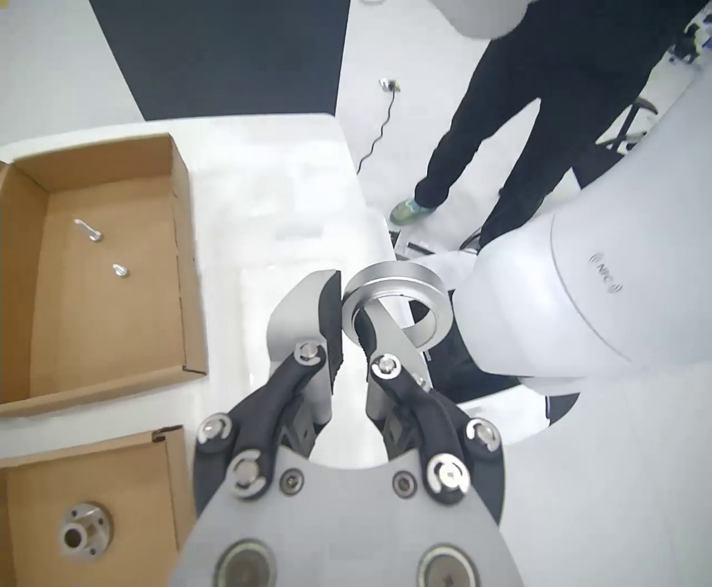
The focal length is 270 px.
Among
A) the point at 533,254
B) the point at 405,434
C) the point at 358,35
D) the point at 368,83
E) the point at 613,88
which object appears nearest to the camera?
the point at 405,434

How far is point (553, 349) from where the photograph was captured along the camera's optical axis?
0.922 ft

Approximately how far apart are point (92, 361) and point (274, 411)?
35.8 cm

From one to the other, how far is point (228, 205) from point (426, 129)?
1638 mm

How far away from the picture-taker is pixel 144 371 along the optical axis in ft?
0.986

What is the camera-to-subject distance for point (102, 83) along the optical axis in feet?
4.402

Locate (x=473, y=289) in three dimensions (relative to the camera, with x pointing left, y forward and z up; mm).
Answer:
(-180, 378, 11)

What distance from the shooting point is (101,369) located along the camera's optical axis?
294mm

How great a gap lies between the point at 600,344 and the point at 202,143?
0.599 metres

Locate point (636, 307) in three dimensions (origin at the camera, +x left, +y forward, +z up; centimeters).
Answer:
(-24.8, 21.1, -0.8)

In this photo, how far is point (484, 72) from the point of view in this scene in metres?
0.709

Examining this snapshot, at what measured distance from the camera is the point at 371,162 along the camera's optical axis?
4.644ft

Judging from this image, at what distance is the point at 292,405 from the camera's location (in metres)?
0.080

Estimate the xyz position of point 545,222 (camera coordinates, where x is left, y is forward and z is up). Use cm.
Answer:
(-23.0, 29.9, 8.7)

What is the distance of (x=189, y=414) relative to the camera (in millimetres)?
294

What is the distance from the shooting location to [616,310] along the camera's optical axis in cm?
22.4

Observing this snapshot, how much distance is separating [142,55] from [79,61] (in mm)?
1323

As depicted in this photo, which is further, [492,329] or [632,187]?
[492,329]

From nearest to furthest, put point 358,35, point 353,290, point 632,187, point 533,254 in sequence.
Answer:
point 353,290 < point 632,187 < point 533,254 < point 358,35

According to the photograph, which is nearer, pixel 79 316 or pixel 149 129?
pixel 79 316

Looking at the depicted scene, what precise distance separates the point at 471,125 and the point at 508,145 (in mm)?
1105

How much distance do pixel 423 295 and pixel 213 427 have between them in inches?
3.72

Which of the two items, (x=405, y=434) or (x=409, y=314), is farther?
(x=409, y=314)
